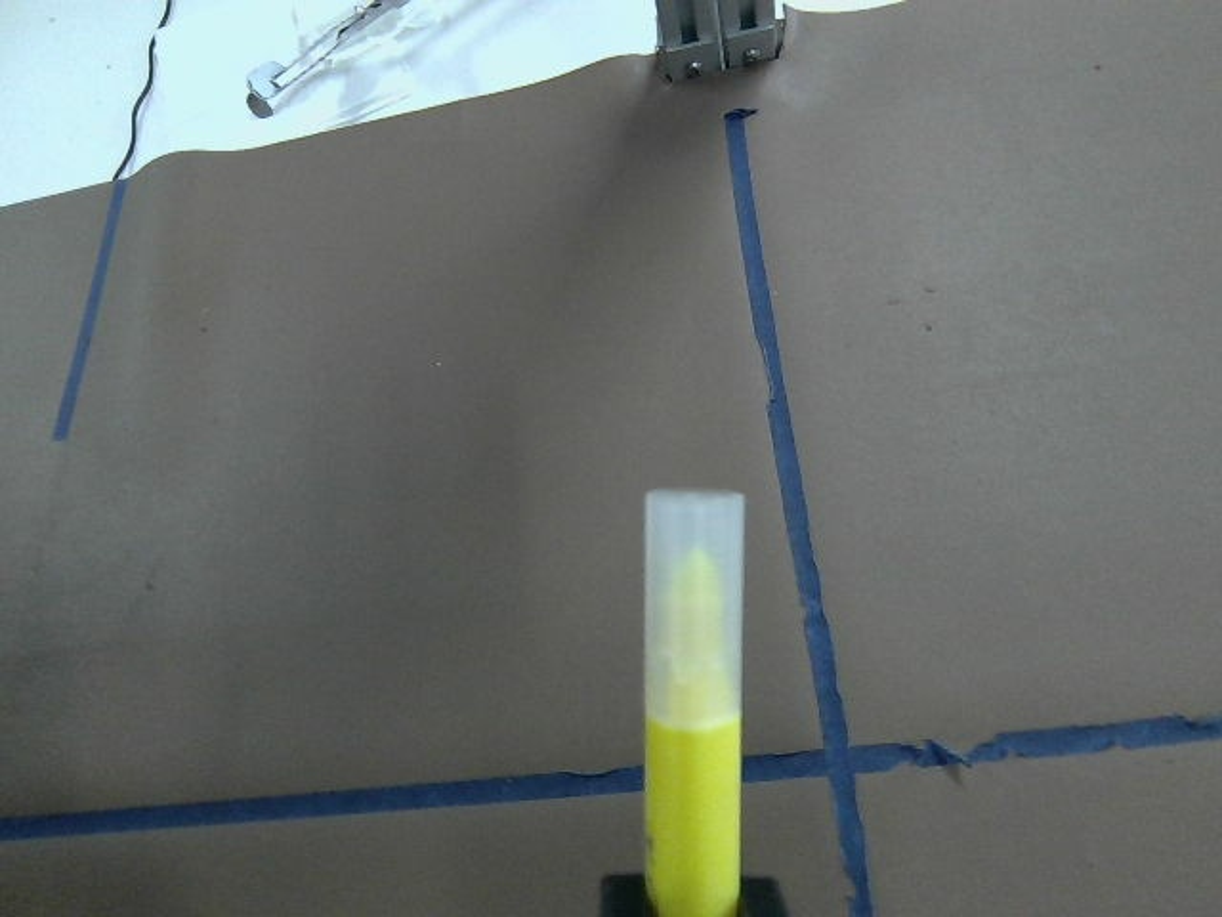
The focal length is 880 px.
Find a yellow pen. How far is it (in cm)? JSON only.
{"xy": [694, 526], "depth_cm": 12.4}
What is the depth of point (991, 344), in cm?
40.1
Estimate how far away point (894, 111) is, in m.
0.467
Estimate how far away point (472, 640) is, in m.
0.397
